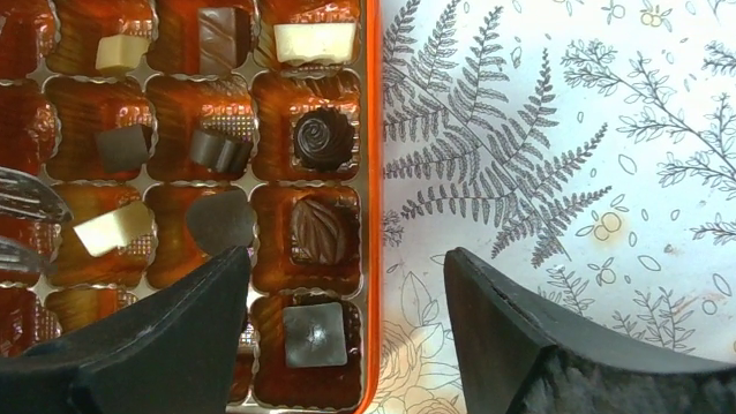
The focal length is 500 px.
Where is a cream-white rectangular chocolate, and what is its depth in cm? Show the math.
Location: (308, 42)
Endpoints: (315, 23), (317, 62)
Size in the image = sqrt((317 - 315)^2 + (62 - 23)^2) = 39 px
Actual size: about 1.6 cm
Distance from the camera = focal length * actual size / size in the image = 500 * 1.6 / 39 = 20.5 cm
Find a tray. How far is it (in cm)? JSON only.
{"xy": [15, 6], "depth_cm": 22.3}
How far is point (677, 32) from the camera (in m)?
0.222
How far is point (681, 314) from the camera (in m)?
0.222
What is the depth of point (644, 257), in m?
0.224
